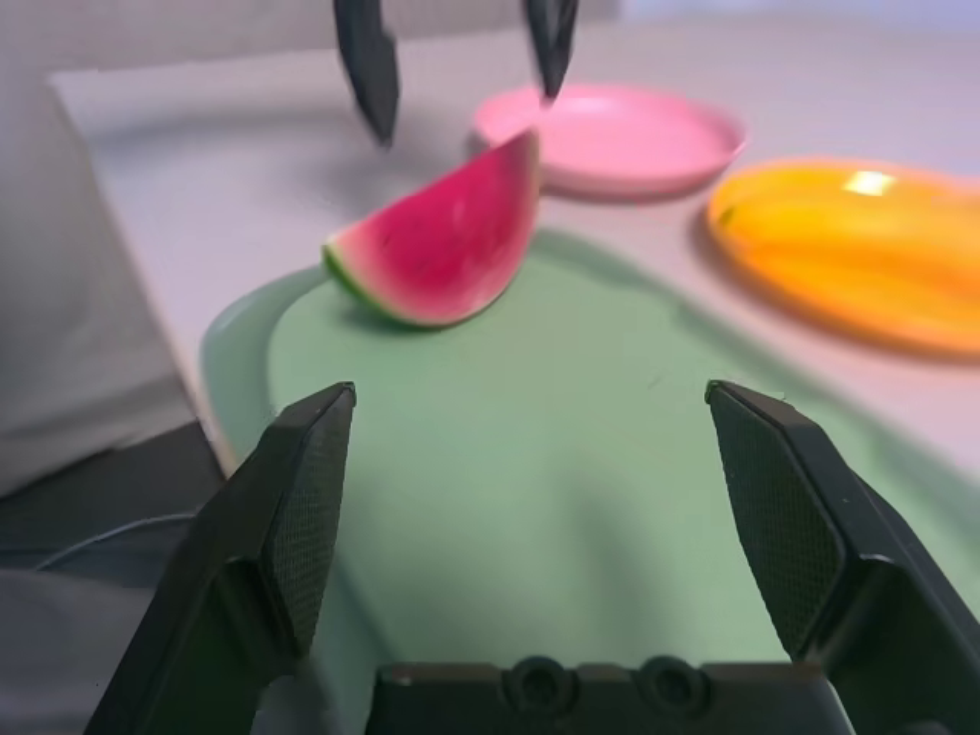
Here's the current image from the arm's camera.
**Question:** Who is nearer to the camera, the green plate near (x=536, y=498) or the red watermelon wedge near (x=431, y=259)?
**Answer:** green plate

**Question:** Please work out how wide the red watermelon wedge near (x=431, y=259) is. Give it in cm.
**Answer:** 5.6

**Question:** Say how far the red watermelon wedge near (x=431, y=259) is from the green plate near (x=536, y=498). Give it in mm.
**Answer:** 102

